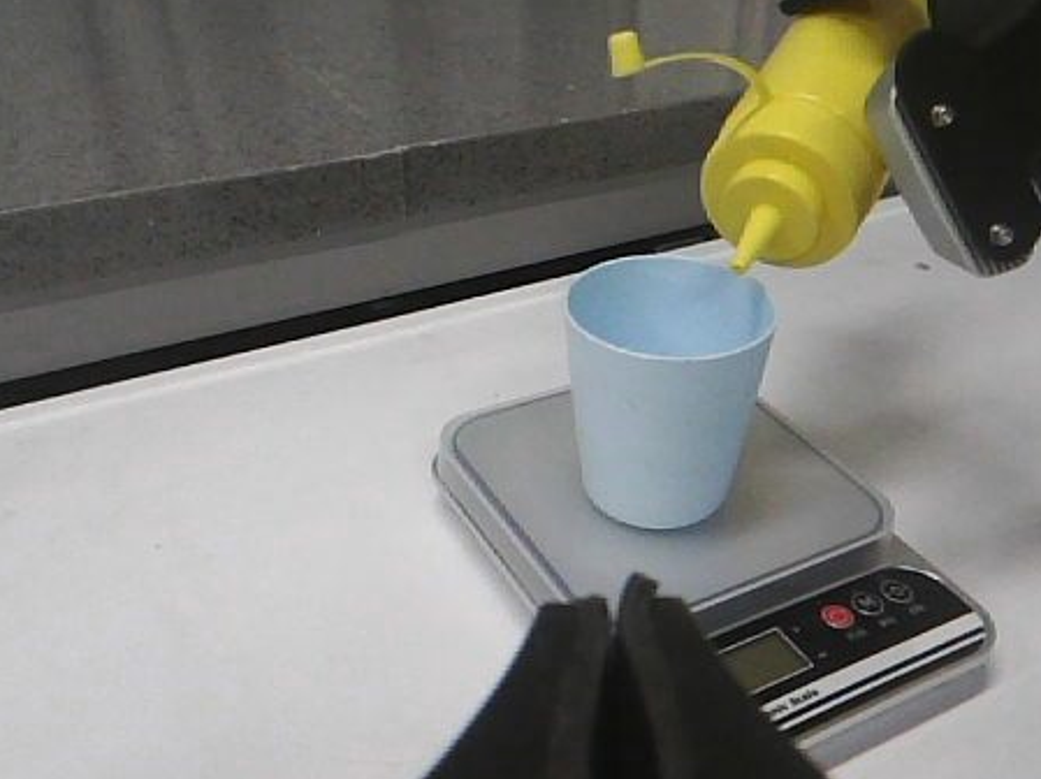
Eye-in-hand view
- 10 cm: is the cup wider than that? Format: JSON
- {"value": false}
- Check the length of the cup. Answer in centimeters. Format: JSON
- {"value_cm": 10.3}
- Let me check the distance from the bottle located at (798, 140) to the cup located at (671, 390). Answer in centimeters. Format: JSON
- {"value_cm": 9.4}
